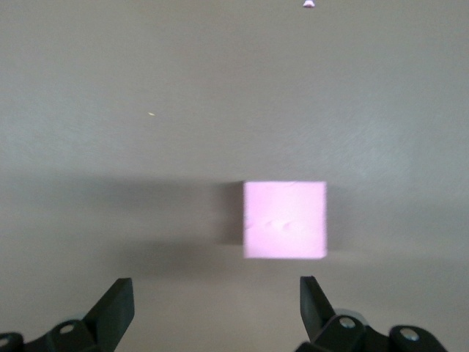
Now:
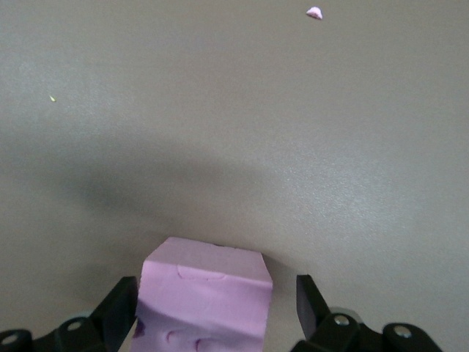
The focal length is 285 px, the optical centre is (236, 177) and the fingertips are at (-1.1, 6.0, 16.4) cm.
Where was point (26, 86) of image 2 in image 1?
[131, 111]
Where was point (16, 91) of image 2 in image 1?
[127, 116]
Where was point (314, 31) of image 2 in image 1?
[311, 16]
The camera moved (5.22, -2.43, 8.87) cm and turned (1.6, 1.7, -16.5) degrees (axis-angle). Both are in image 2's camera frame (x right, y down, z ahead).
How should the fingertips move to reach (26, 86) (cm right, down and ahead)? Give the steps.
In image 1: (131, 111)
Lens distortion: small
Without the rotation = (131, 111) rotated by (-1.6, -1.7, 16.5) degrees = (144, 90)
Parallax in x = 144 − 26 = 118 px
Pixels from centre = 144 − 236 = -92 px
Depth = (focal length × move right − pixels from centre × move ahead) ÷ parallax = (285 × 5.22 − (-92) × 8.87) ÷ 118 = (1487.7 − (-816.04)) ÷ 118 = 2303.74 ÷ 118 = 19.5 cm
Right of the camera ≈ -14.6 cm
Down from the camera ≈ -6.4 cm
From the fingertips = (right, down, depth) − fingertips = (-14.6, -6.4, 19.5) − (-1.1, 6.0, 16.4) = (-13.5, -12.4, 3.1) cm
Between the fingers? no
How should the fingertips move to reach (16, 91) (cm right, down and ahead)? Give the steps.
In image 1: (127, 116)
Lens distortion: small
Without the rotation = (127, 116) rotated by (-1.6, -1.7, 16.5) degrees = (139, 94)
Parallax in x = 139 − 16 = 123 px
Pixels from centre = 139 − 236 = -97 px
Depth = (focal length × move right − pixels from centre × move ahead) ÷ parallax = (285 × 5.22 − (-97) × 8.87) ÷ 123 = (1487.7 − (-860.39)) ÷ 123 = 2348.09 ÷ 123 = 19.1 cm
Right of the camera ≈ -14.9 cm
Down from the camera ≈ -5.8 cm
From the fingertips = (right, down, depth) − fingertips = (-14.9, -5.8, 19.1) − (-1.1, 6.0, 16.4) = (-13.8, -11.8, 2.7) cm
Between the fingers? no
